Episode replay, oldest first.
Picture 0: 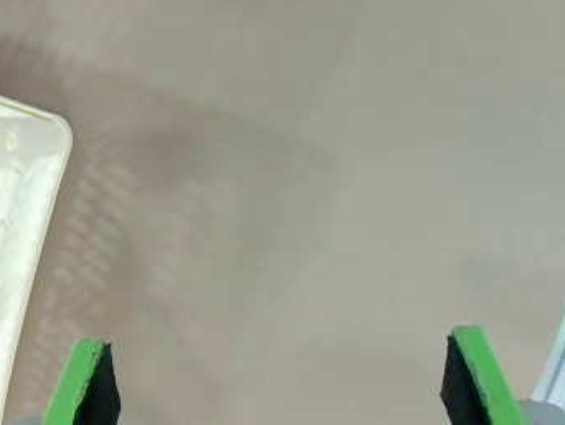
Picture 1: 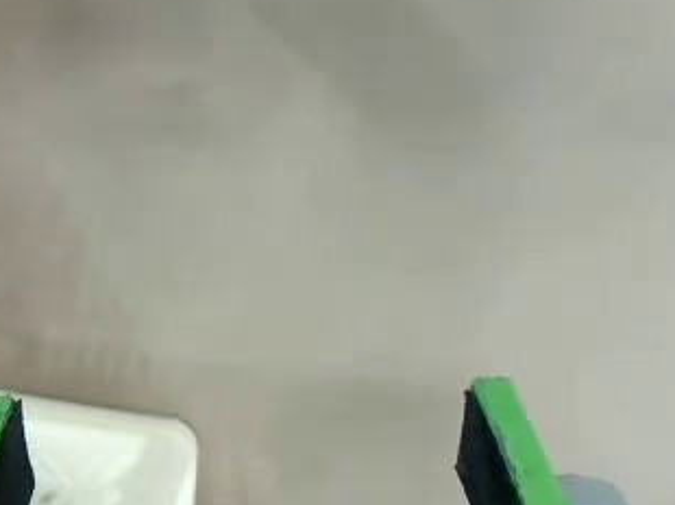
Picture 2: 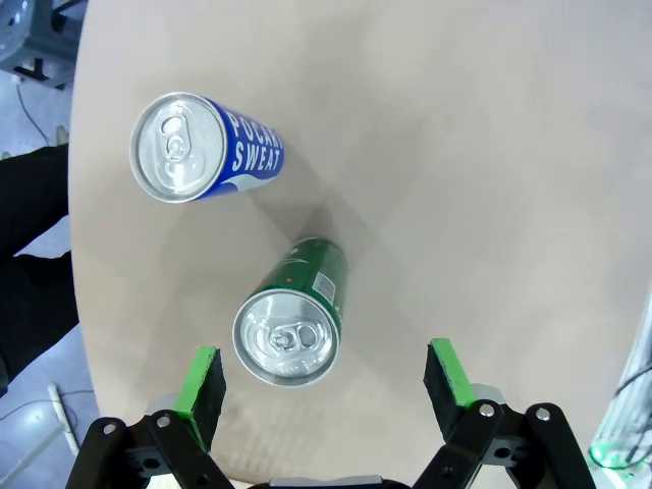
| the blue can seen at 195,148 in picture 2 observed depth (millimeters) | 158 |
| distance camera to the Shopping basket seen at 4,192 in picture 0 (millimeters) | 256 |
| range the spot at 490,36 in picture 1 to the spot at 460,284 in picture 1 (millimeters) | 117 |
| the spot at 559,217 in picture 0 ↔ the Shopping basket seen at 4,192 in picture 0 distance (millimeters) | 332 |
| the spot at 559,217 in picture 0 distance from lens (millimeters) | 370 |
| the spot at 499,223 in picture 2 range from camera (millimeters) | 276 |
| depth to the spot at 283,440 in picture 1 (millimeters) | 404 |
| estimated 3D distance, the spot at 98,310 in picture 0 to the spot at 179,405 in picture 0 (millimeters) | 82 |
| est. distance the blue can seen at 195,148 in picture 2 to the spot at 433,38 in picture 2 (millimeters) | 210 |
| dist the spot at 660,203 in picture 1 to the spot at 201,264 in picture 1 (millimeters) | 225 |
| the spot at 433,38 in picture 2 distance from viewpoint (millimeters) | 249 |
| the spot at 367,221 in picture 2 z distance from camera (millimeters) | 285 |
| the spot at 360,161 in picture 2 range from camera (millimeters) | 276 |
